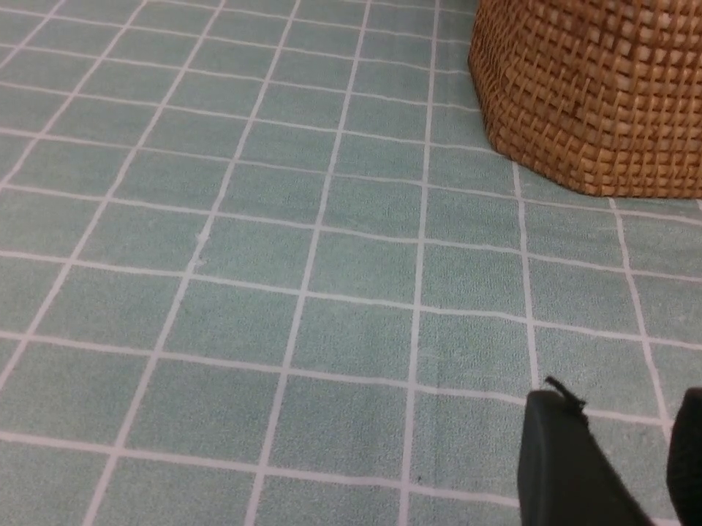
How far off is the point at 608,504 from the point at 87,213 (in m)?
0.273

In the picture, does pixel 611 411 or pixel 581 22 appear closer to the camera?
pixel 611 411

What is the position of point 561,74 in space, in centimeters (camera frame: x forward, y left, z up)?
(31.7, -10.1, 9.0)

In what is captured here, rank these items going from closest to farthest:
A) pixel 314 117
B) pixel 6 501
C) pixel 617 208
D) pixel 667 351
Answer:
1. pixel 6 501
2. pixel 667 351
3. pixel 617 208
4. pixel 314 117

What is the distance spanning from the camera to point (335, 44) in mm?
439

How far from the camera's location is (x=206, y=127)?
0.358 m

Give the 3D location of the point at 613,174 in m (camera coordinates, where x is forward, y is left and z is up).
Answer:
(0.329, -0.132, 0.044)

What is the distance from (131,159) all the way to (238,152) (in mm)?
53

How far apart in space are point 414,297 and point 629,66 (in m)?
0.142

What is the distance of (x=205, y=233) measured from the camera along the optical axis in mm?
298

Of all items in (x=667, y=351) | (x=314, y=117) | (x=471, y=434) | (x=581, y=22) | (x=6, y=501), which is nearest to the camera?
(x=6, y=501)

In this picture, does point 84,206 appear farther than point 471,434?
Yes

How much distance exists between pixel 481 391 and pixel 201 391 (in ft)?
0.338

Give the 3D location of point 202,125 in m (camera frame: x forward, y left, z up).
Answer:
(0.359, 0.080, 0.074)

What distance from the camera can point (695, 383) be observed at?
0.842 ft

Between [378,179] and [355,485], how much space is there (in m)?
0.168

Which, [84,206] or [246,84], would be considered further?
[246,84]

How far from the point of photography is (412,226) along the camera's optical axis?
31.2 centimetres

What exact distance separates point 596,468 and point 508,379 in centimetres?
16.8

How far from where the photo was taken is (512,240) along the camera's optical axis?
311 mm

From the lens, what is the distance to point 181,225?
0.301m

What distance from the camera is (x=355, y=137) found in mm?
363

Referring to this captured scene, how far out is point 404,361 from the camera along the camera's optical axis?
9.98 inches
